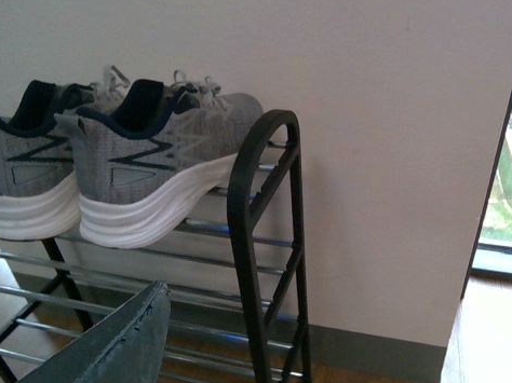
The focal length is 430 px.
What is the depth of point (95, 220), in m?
0.37
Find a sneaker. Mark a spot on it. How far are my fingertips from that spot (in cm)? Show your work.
Where the fingertips would meet: pixel (347, 295), depth ≈ 10.0 cm
Sneaker: pixel (151, 156), depth ≈ 35.7 cm
Ahead = object depth - fingertip depth = 35.7 - 10.0 = 25.7 cm
Right of the fingertips ≈ -14.3 cm
Down from the fingertips ≈ -5.8 cm
Straight-line distance = √(ahead² + right² + down²) = √(25.7² + (-14.3)² + (-5.8)²) = 30.0 cm
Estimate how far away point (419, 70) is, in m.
0.51
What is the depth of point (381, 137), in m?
0.56
